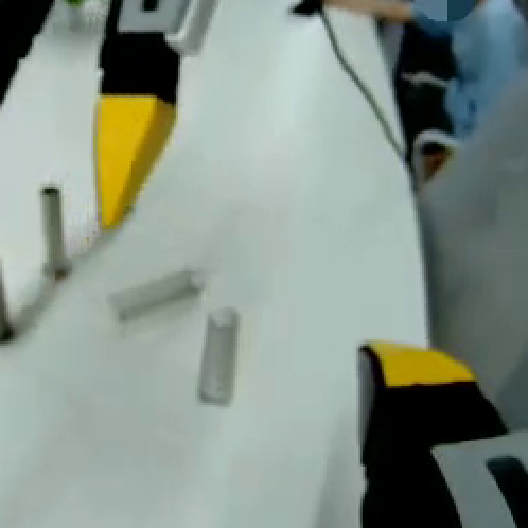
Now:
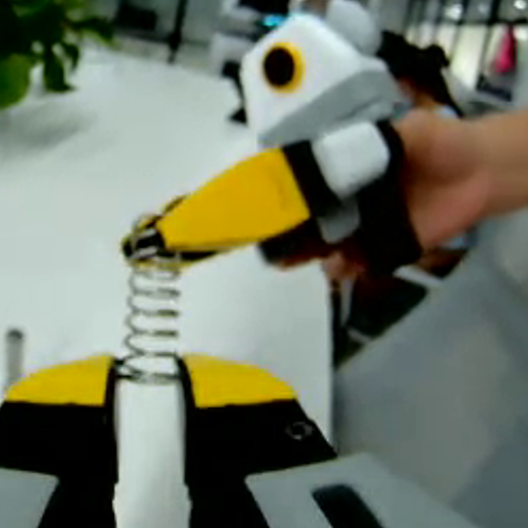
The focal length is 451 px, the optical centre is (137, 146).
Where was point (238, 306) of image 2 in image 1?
[321, 146]
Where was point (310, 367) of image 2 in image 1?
[394, 193]
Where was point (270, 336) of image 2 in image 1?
[353, 168]
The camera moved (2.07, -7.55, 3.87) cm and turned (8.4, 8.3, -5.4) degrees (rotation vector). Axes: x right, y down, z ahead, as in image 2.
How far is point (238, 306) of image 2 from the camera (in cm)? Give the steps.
In image 1: (321, 146)
Lens distortion: too large to triangulate
Estimated depth ≈ 40.5 cm
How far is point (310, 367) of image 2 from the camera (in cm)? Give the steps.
In image 1: (394, 193)
Lens distortion: too large to triangulate
Estimated depth ≈ 33.0 cm
